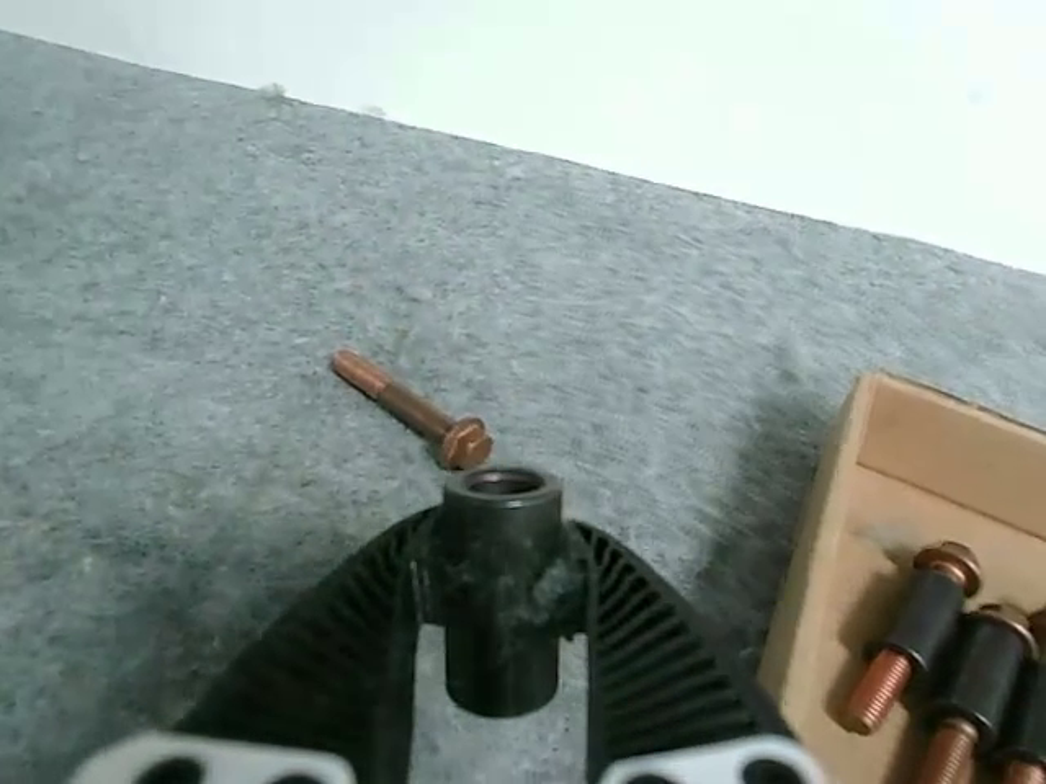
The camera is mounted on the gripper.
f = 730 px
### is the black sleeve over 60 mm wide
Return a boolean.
False

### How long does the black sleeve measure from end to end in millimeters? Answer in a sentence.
It's 38 mm long.

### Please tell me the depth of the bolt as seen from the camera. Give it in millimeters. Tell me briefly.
256 mm from the camera.

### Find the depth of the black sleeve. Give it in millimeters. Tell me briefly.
Depth: 107 mm.

